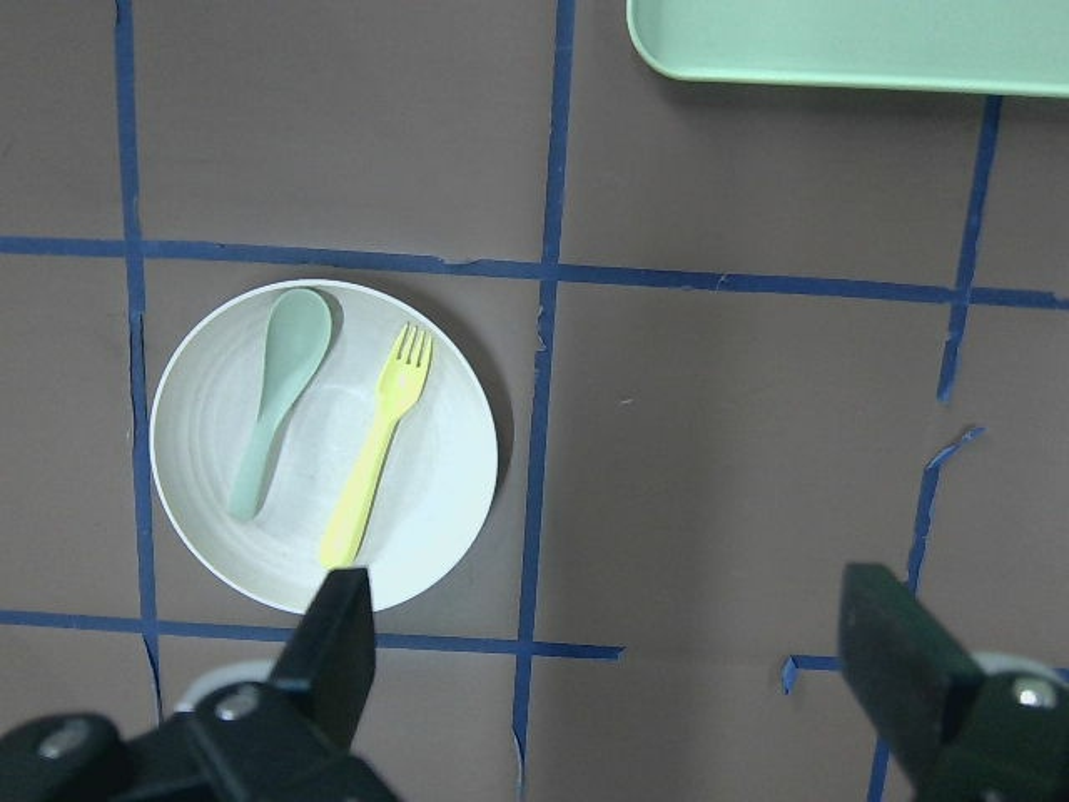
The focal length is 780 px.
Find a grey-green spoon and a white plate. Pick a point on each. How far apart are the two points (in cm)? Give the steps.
Grey-green spoon: pixel (298, 326), depth ≈ 44.5 cm
White plate: pixel (440, 477), depth ≈ 47.4 cm
Difference in the image plane ≈ 11.7 cm
Depth difference = 47.4 − 44.5 = 2.9 cm
Straight-line distance = √(difference in the image plane² + depth difference²) = √(11.7² + 2.9²) = 12.1 cm
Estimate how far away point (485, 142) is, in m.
0.436
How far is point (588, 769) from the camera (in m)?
0.514
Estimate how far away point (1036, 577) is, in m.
0.487
